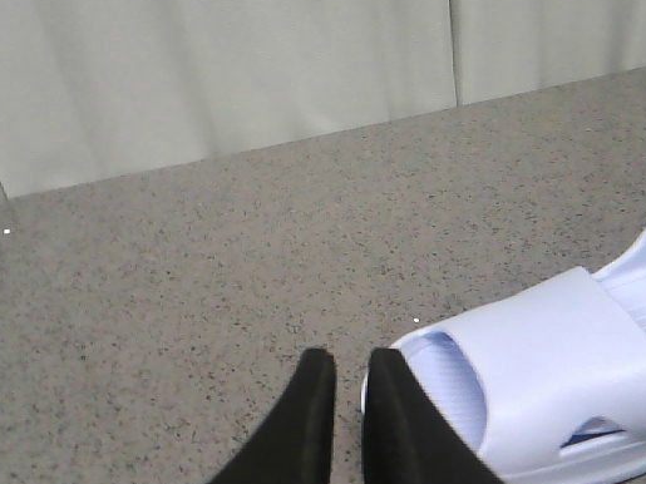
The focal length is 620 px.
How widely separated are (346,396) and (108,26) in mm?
372

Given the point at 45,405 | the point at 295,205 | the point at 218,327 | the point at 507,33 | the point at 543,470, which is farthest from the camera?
the point at 507,33

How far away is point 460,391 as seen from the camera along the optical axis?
281 mm

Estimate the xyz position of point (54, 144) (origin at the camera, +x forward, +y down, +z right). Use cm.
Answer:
(56.0, -8.6, -23.7)

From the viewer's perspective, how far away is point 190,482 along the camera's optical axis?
305 mm

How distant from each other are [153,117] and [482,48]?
12.81 inches

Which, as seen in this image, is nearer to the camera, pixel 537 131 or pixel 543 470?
pixel 543 470

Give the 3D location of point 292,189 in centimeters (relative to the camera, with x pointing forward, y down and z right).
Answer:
(53.0, -4.5, -2.6)

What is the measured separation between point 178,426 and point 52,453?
6.4 cm

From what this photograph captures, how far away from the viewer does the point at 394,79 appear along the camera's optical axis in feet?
1.975

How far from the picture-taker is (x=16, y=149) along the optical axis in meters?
0.555

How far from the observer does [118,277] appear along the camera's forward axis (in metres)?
0.452

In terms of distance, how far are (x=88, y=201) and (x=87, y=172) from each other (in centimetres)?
4.0

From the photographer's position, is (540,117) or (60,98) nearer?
(60,98)

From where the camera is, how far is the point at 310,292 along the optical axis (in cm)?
41.1

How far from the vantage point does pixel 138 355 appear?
38.3 cm

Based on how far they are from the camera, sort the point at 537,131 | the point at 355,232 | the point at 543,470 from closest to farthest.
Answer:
1. the point at 543,470
2. the point at 355,232
3. the point at 537,131

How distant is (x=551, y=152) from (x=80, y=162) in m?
0.422

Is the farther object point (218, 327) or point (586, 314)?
point (218, 327)

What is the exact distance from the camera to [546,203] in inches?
18.38

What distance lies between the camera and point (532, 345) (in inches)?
10.80

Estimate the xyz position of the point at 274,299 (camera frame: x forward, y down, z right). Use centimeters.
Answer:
(41.1, 3.7, -3.2)

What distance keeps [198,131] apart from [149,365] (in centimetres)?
27.8
